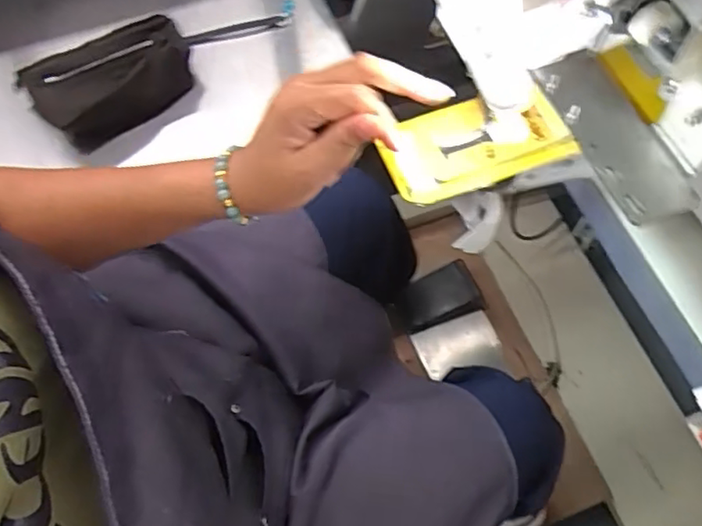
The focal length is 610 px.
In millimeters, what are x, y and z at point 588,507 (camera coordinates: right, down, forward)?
(395, 407, 1020)

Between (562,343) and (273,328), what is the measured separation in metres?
0.789

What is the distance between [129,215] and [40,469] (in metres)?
0.202

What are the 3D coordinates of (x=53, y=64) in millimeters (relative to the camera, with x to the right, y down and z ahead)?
(-427, -285, 875)

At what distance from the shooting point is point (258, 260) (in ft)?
1.980

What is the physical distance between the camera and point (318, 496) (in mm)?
513

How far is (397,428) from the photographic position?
22.32 inches

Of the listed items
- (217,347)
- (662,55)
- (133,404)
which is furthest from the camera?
(217,347)

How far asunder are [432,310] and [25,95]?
0.750 m

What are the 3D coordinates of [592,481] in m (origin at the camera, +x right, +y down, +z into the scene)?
(0.408, 0.369, 1.035)

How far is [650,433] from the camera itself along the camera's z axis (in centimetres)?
109.1

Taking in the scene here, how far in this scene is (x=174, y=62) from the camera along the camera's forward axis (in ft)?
2.976

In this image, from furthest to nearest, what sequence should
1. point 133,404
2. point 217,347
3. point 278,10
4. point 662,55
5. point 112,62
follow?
point 278,10, point 112,62, point 217,347, point 662,55, point 133,404

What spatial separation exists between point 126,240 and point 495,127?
0.283 meters

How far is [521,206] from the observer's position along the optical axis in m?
1.304

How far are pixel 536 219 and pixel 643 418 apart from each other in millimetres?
428

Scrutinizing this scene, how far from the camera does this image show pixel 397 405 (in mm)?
600

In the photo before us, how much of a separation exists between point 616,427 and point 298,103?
1004 millimetres

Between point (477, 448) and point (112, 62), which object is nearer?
point (477, 448)

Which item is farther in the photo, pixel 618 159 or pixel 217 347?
pixel 217 347

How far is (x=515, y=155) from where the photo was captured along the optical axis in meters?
0.439

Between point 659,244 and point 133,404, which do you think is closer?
point 133,404

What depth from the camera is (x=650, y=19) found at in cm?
30.3
